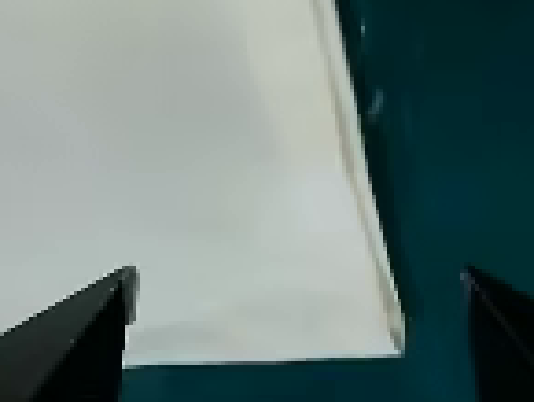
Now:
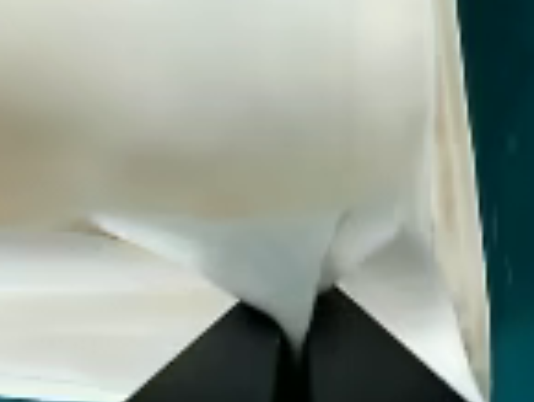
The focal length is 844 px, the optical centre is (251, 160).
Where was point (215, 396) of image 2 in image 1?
on the gripper
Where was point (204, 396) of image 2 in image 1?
on the gripper
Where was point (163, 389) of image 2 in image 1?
on the gripper
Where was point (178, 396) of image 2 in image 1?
on the gripper
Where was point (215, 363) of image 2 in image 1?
on the gripper
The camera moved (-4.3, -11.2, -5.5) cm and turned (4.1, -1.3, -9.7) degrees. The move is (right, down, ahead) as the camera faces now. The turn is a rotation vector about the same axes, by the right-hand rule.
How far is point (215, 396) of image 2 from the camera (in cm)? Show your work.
Match in image 1: it moves with the camera, so can't triangulate
Depth ≈ 11.1 cm
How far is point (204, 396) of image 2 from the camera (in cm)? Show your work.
Match in image 1: it moves with the camera, so can't triangulate
Depth ≈ 11.1 cm
